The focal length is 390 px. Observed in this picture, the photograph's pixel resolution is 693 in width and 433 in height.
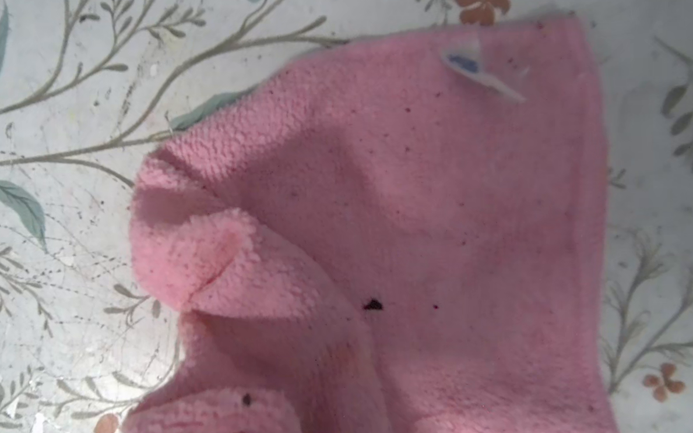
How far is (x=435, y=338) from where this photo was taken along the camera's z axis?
0.131 metres

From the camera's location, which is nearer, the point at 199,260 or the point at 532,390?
the point at 199,260

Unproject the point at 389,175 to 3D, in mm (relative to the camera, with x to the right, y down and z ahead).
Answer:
(12, -12, 128)

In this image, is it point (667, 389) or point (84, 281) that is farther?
point (667, 389)

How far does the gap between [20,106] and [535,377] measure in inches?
7.33

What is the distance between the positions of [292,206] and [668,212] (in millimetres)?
117

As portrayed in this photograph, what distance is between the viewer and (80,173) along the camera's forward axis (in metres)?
0.119

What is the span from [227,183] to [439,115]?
68 mm

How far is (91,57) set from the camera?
118mm

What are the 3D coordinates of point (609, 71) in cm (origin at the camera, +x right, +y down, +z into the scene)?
(7.7, -3.9, 13.8)

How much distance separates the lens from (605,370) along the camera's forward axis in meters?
0.142

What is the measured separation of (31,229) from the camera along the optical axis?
117 mm

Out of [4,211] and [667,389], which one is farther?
[667,389]

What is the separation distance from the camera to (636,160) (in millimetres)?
140

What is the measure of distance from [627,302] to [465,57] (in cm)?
8.9

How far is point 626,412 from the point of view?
144mm

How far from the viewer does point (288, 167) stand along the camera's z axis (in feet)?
0.406

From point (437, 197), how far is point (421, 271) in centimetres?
2.2

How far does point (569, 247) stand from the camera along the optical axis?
13.5cm

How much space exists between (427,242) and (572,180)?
0.151ft

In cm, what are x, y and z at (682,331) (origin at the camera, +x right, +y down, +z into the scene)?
(10.5, 3.6, 14.4)
